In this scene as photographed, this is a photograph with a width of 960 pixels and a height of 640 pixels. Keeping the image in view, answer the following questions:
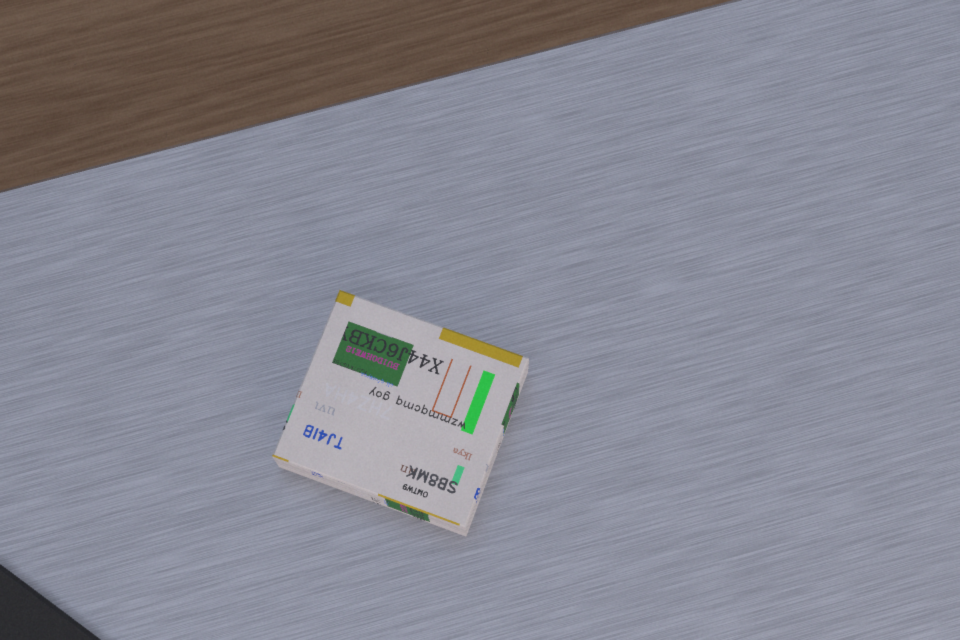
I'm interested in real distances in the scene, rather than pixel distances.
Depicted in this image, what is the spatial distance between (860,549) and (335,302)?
24.3cm

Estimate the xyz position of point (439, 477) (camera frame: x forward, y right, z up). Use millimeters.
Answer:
(740, -17, -64)

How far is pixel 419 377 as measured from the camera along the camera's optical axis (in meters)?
0.750

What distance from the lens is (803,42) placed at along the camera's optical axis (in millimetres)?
817

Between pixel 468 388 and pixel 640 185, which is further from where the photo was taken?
pixel 640 185

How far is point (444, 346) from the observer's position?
2.472 ft

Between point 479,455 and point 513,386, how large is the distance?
0.032m

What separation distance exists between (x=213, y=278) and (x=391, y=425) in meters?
0.110

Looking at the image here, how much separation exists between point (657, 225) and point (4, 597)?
0.319 metres

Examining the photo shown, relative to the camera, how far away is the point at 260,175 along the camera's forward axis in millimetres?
802

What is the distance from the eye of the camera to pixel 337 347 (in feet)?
2.473

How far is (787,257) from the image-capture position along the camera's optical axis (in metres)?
0.792

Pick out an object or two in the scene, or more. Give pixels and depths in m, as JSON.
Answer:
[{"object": "box", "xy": [401, 412], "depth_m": 0.747}]

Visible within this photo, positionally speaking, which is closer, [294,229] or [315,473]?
[315,473]

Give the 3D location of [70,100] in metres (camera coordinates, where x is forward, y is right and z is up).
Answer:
(1.513, -0.342, 0.183)

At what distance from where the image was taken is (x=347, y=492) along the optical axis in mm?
766

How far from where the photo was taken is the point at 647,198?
0.799 meters

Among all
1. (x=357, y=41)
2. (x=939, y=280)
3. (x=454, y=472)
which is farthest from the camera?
(x=357, y=41)
